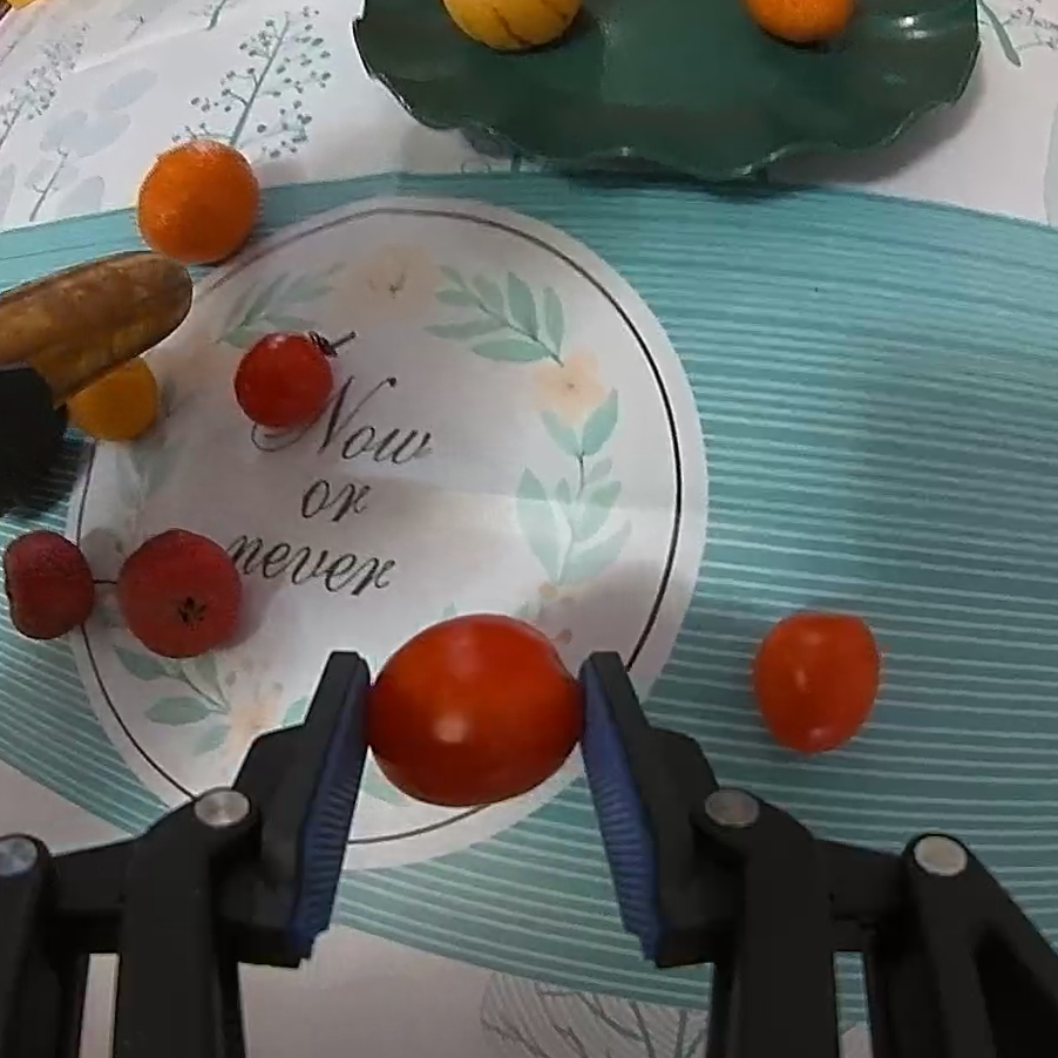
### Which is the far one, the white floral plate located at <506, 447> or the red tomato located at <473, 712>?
The white floral plate.

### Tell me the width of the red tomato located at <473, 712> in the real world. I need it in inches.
1.4in.

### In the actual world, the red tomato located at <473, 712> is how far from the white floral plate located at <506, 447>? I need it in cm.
9.4cm.

